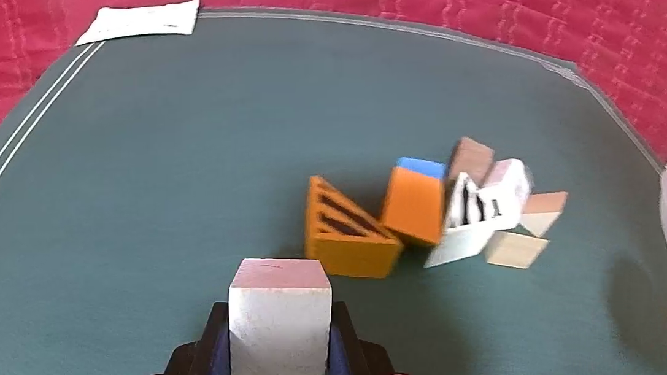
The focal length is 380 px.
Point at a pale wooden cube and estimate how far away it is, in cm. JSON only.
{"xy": [278, 299], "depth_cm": 10.6}
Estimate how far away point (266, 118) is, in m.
0.282
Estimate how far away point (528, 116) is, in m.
0.329
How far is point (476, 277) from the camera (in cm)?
19.2
